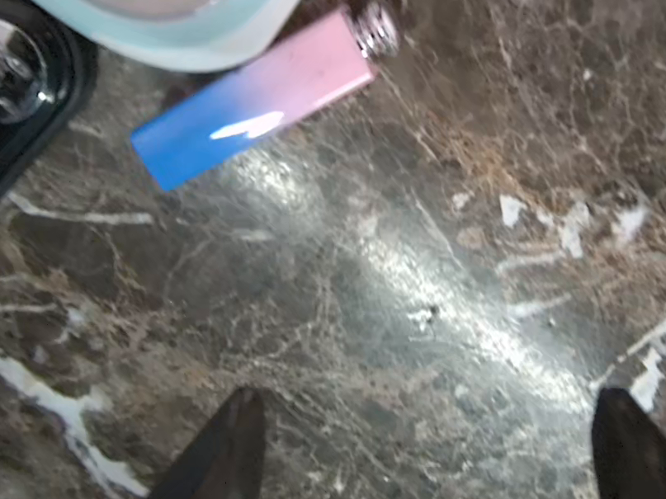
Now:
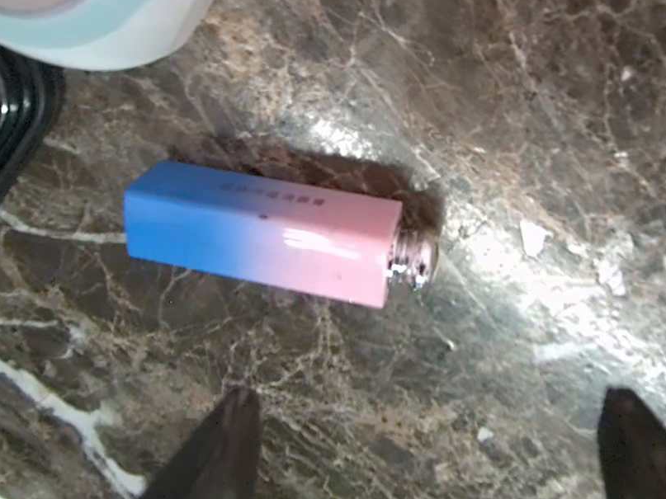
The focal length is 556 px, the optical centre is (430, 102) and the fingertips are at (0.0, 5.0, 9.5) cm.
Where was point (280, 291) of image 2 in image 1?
[286, 265]
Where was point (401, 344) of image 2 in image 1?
[393, 310]
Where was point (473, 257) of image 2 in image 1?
[460, 228]
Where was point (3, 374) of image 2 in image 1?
out of view
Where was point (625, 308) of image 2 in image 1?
[581, 268]
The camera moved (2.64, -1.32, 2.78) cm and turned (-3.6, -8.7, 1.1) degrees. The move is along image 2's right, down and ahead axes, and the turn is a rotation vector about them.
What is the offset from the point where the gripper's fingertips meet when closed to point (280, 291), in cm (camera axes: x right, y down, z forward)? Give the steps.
Same point in image 1: (286, 265)
Lens distortion: small
Without the rotation = (286, 265) rotated by (3.6, 8.7, -1.1) degrees = (378, 226)
Shift in x = 378 - 280 = 98 px
Pixels from centre = 378 - 430 = -52 px
Depth = (focal length * move right - pixels from centre * move ahead) / shift = (556 * 2.64 - (-52) * 2.78) / 98 = (1467.84 - (-144.56)) / 98 = 1612.4 / 98 = 16.5 cm
Right of the camera ≈ -4.4 cm
Down from the camera ≈ 5.3 cm
Offset = (right, down, depth) - fingertips = (-4.4, 5.3, 16.5) - (0.0, 5.0, 9.5) = (-4.4, 0.3, 7.0) cm
Between the fingers? no
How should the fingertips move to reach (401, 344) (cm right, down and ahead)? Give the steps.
Same point in image 1: (393, 310)
Lens distortion: small
Without the rotation = (393, 310) rotated by (3.6, 8.7, -1.1) degrees = (481, 271)
Shift in x = 481 - 401 = 80 px
Pixels from centre = 481 - 430 = 51 px
Depth = (focal length * move right - pixels from centre * move ahead) / shift = (556 * 2.64 - 51 * 2.78) / 80 = (1467.84 - 141.78) / 80 = 1326.06 / 80 = 16.6 cm
Right of the camera ≈ -0.8 cm
Down from the camera ≈ 6.8 cm
Offset = (right, down, depth) - fingertips = (-0.8, 6.8, 16.6) - (0.0, 5.0, 9.5) = (-0.8, 1.8, 7.1) cm
Between the fingers? no
